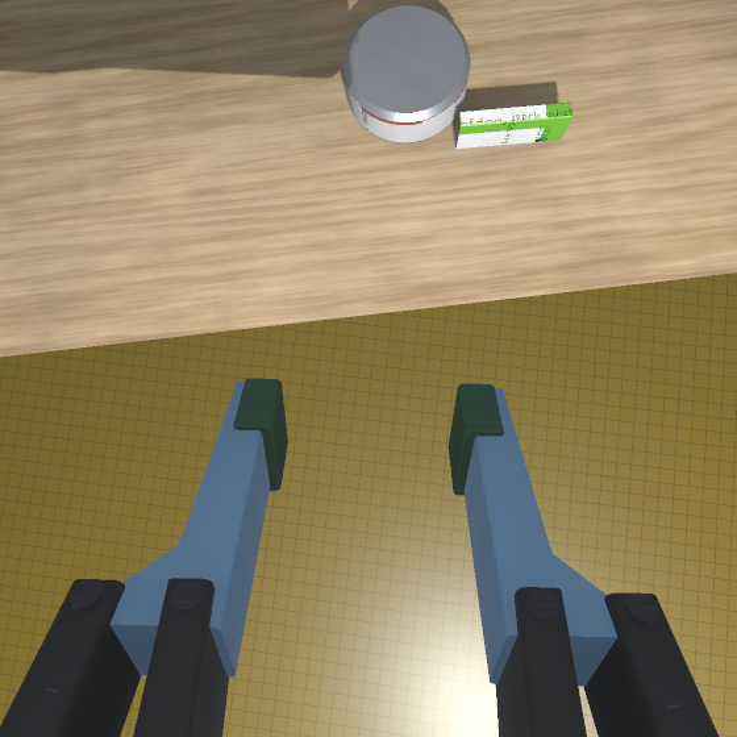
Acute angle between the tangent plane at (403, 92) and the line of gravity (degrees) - 90 degrees
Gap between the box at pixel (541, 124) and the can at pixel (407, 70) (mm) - 7 millimetres
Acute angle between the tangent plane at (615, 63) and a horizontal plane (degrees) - 0 degrees
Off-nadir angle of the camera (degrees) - 8 degrees
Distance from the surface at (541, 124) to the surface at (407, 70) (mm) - 96 millimetres
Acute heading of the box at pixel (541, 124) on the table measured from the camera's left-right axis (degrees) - 4 degrees
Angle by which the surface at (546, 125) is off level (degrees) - 89 degrees
